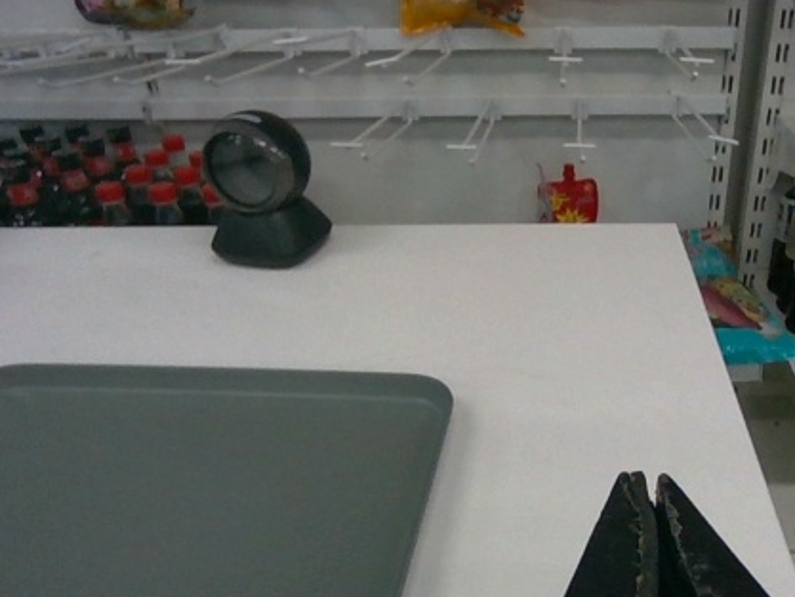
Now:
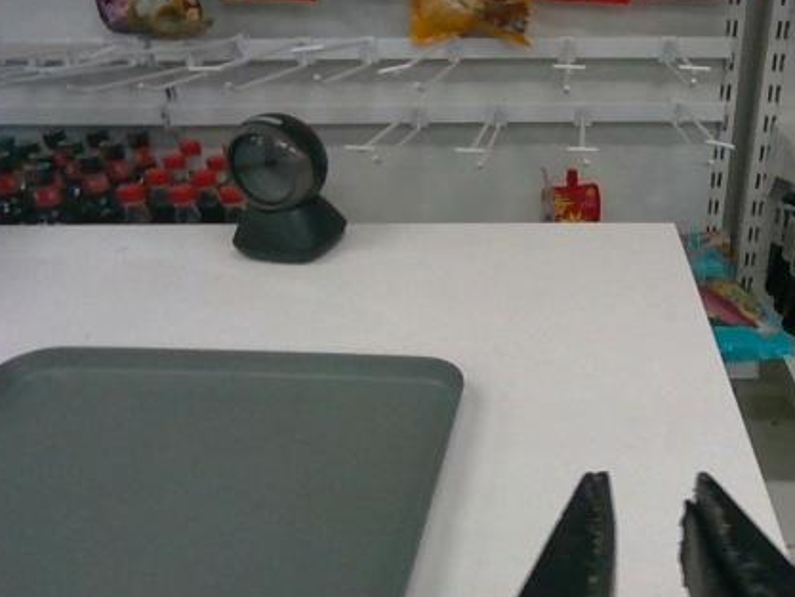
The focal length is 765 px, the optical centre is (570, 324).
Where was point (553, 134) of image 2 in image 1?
[549, 128]
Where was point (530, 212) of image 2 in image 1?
[525, 209]
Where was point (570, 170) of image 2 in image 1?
[567, 165]
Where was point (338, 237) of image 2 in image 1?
[323, 240]
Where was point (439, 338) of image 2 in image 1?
[428, 351]
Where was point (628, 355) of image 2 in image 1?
[628, 369]
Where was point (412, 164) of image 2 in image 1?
[404, 159]
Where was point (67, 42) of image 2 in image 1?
[42, 33]
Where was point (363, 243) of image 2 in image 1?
[349, 246]
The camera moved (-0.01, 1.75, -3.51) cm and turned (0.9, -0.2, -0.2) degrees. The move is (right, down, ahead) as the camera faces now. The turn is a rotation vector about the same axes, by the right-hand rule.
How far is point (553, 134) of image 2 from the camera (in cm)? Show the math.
Match in image 1: (549, 128)
Lens distortion: small
With the camera's turn undone = (549, 128) rotated by (-0.9, 0.2, 0.2) degrees = (552, 141)
Disparity in y = 141 - 134 = 7 px, too small to triangulate
Depth ≈ 121.3 cm
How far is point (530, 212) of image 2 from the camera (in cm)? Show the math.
Match in image 1: (525, 209)
Lens distortion: small
With the camera's turn undone = (525, 209) rotated by (-0.9, 0.2, 0.2) degrees = (528, 221)
Disparity in y = 221 - 212 = 9 px, too small to triangulate
Depth ≈ 127.1 cm
